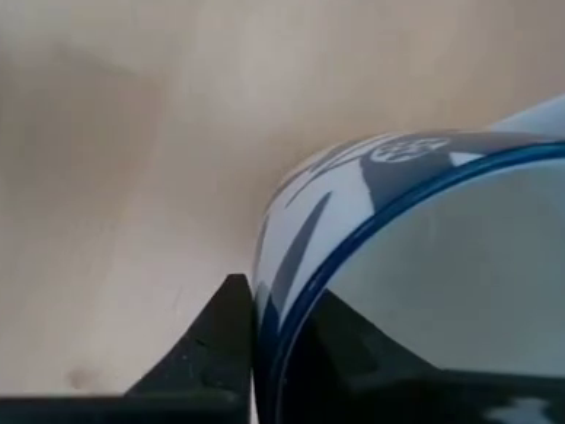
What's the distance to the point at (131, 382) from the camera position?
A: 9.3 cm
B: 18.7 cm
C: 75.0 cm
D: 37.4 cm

B: 18.7 cm

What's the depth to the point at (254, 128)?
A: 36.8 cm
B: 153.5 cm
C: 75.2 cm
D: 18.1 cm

D: 18.1 cm

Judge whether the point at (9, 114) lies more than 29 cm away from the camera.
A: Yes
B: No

B: No

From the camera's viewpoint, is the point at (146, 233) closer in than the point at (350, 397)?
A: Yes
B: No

B: No

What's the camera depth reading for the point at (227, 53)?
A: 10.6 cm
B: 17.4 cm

B: 17.4 cm

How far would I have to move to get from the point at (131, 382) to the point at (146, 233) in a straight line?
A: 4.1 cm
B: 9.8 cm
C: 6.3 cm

C: 6.3 cm

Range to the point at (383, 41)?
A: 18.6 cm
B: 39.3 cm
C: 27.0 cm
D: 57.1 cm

A: 18.6 cm

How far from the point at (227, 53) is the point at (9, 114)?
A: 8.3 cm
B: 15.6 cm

A: 8.3 cm

